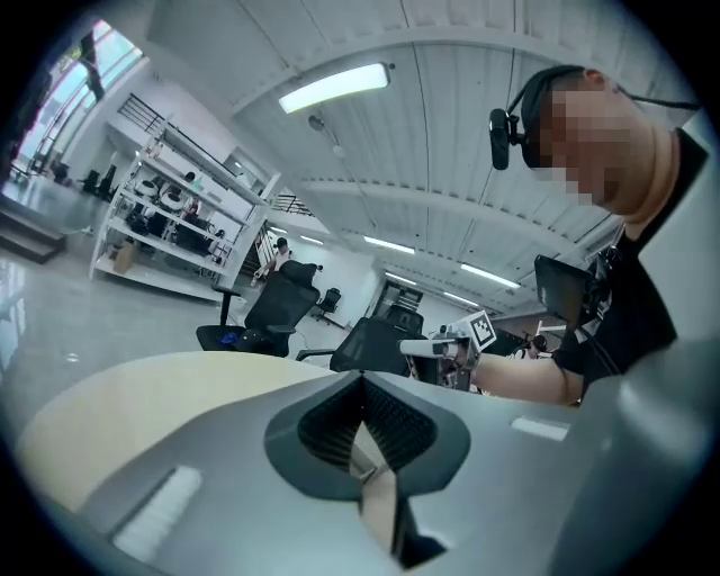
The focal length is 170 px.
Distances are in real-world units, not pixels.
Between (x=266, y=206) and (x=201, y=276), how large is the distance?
66.30 inches

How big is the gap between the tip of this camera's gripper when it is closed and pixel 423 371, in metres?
0.279

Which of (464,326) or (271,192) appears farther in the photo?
(271,192)

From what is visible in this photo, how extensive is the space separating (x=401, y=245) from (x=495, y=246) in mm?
1821

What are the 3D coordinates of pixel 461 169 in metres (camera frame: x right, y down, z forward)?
(1.184, -1.347, 1.527)

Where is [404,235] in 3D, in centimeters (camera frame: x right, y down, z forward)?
(107.2, -119.0, 375.5)

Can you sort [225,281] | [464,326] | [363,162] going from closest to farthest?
[464,326] < [363,162] < [225,281]

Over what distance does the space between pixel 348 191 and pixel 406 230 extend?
4.889ft

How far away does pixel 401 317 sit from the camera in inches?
49.54

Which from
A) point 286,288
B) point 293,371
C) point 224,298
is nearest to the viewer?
point 293,371

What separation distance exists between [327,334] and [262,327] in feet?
11.258

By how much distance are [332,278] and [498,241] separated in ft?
15.190

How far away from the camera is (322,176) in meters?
2.804

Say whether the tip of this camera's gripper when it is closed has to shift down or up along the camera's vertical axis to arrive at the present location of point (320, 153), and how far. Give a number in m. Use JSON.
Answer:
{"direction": "up", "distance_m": 2.157}

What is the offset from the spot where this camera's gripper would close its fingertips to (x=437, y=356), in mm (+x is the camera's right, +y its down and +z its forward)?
(136, 73, 171)

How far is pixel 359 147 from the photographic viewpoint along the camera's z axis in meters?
1.886

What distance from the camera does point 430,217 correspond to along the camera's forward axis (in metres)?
2.688

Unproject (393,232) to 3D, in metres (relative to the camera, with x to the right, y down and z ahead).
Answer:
(0.833, -1.302, 3.872)

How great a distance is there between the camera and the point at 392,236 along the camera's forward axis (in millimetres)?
4096

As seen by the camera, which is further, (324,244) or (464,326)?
(324,244)

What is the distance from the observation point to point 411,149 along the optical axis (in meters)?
1.602

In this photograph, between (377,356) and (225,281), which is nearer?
(377,356)

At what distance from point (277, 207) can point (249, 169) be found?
3.352 metres

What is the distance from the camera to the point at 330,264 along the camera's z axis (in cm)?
570.0

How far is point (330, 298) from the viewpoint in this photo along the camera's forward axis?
17.929ft

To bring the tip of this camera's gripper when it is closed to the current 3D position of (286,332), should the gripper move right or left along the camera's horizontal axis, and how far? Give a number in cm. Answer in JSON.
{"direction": "left", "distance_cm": 41.6}

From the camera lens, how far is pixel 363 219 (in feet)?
12.521
